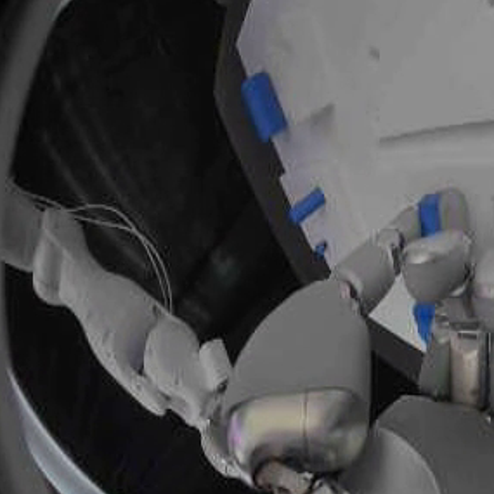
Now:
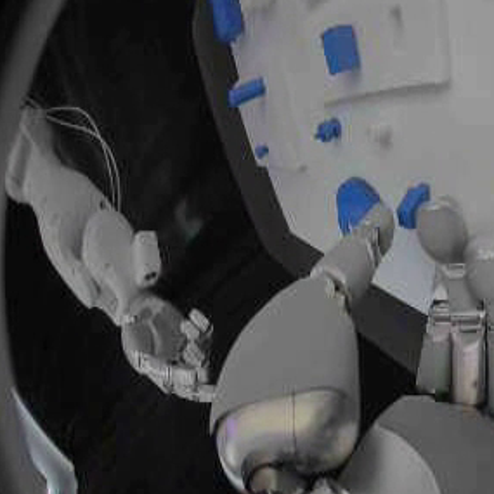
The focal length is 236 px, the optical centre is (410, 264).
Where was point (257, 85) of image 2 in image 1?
[316, 197]
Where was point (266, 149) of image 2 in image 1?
[325, 244]
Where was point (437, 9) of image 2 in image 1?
out of view
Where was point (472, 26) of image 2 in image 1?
out of view
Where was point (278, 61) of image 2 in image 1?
[339, 179]
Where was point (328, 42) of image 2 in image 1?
[427, 224]
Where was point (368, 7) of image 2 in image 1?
[463, 184]
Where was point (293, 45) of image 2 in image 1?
[360, 173]
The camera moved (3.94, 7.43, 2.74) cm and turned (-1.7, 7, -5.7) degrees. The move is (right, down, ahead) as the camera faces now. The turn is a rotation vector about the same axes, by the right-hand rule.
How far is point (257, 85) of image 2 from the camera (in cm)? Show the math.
In image 1: (316, 197)
Lens distortion: too large to triangulate
Depth by eye ≈ 17.7 cm
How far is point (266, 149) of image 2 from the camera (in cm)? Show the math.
In image 1: (325, 244)
Lens distortion: too large to triangulate
Depth by eye ≈ 24.0 cm
